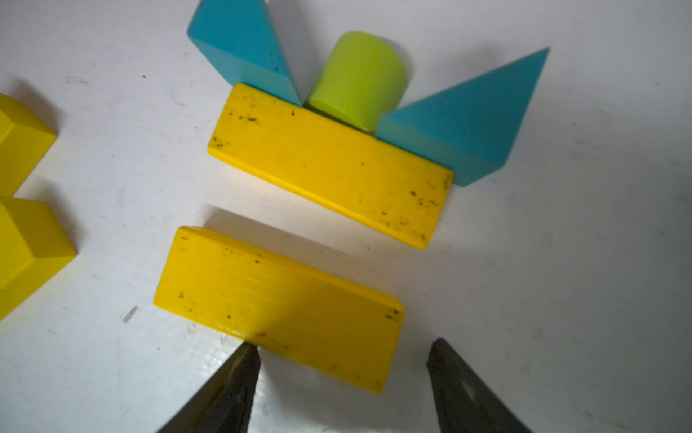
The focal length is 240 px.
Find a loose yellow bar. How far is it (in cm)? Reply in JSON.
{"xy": [277, 299], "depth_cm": 8.9}
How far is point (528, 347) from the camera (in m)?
0.097
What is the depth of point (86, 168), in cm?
11.0
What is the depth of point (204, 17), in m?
0.082
